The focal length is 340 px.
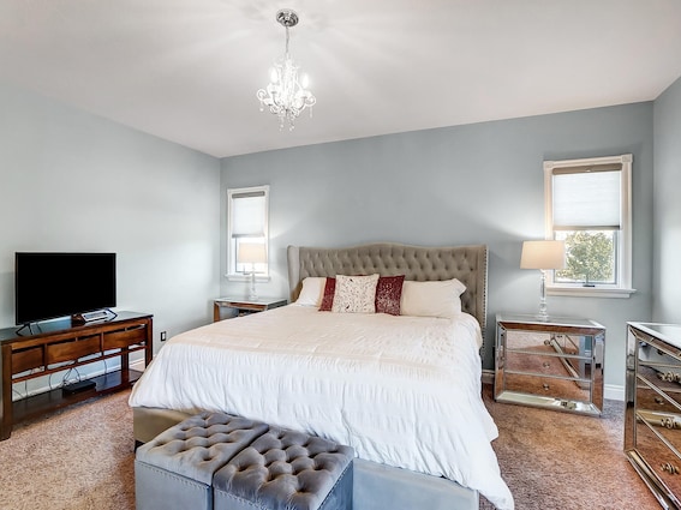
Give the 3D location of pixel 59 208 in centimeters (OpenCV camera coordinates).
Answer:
(-266, -44, 322)

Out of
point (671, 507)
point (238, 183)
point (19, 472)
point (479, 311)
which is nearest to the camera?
point (671, 507)

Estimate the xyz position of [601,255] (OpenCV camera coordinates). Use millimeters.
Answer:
(2573, 0, 3277)

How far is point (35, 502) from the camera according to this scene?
183 centimetres

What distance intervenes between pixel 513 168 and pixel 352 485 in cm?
329

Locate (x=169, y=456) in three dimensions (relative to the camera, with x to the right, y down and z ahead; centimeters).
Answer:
(-73, 87, 145)

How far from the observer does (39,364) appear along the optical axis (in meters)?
2.62

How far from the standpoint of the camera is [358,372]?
1.69 m

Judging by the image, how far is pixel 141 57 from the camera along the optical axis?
96.4 inches

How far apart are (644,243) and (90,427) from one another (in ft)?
16.4

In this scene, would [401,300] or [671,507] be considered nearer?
[671,507]

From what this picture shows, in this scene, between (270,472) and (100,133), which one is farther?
(100,133)

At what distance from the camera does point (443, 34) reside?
2161mm

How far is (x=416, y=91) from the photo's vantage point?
2953mm

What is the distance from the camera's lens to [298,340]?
2154mm

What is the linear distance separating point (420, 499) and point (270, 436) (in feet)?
2.39

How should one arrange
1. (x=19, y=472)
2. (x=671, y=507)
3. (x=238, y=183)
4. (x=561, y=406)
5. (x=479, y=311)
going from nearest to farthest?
(x=671, y=507), (x=19, y=472), (x=561, y=406), (x=479, y=311), (x=238, y=183)

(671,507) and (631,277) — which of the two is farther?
(631,277)

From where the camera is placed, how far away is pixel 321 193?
173 inches

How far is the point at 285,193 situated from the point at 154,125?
1675mm

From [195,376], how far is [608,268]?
148 inches

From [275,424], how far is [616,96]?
384 centimetres

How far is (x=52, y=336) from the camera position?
268 centimetres
